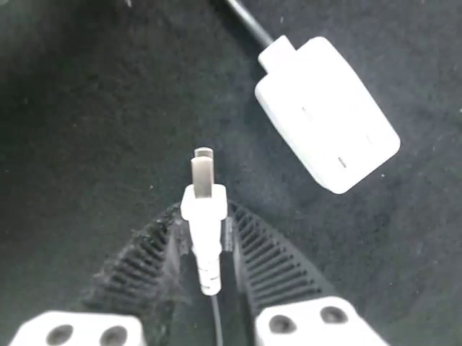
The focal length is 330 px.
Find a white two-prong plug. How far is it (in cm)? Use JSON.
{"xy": [203, 195], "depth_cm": 11.7}
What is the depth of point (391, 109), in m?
0.136
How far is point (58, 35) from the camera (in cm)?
11.7
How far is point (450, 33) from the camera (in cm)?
13.1
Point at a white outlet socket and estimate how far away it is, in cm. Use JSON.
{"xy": [328, 116], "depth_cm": 11.6}
